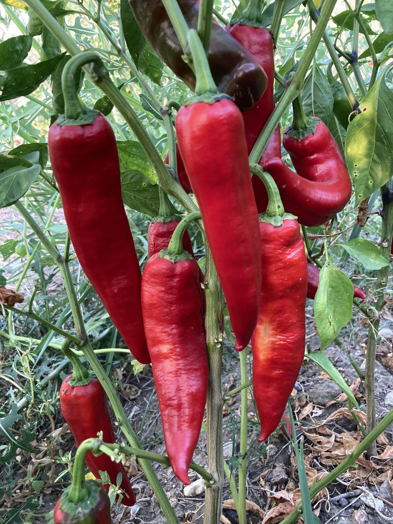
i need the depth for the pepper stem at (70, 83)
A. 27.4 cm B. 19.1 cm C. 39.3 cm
C
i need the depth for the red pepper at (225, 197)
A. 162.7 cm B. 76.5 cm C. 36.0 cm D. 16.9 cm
C
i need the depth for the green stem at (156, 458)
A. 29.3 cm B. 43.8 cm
B
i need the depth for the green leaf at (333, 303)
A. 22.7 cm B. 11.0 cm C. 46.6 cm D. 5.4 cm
C
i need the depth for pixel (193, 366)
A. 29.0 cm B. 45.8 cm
B
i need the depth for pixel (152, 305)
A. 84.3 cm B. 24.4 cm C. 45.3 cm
C
